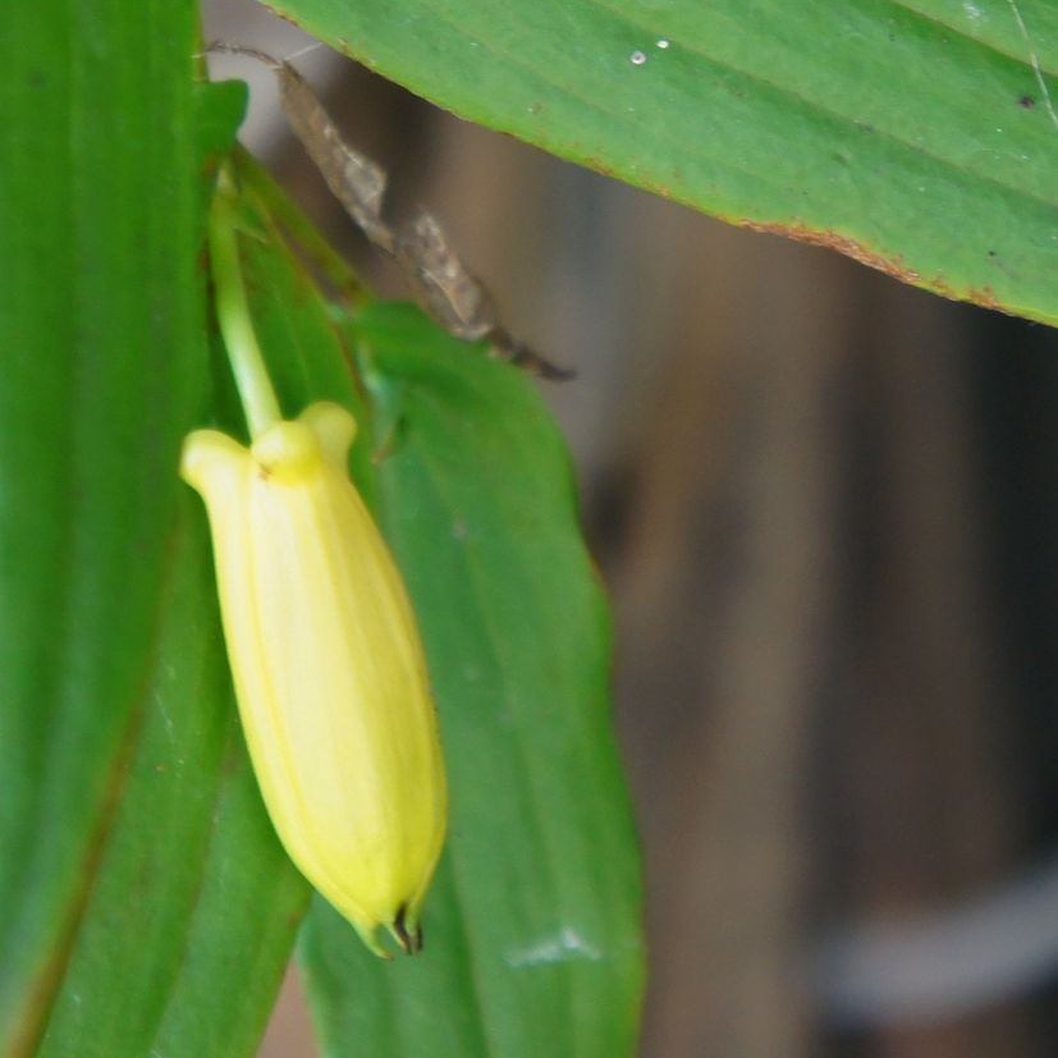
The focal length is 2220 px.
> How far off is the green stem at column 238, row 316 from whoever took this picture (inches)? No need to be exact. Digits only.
6
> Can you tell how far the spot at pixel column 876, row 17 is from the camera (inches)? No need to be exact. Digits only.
5
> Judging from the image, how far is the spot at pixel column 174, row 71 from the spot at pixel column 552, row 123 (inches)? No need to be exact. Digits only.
1
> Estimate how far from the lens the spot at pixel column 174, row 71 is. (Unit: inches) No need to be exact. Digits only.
5
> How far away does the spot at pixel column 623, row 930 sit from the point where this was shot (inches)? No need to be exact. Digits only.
7
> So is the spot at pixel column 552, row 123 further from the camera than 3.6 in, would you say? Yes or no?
yes
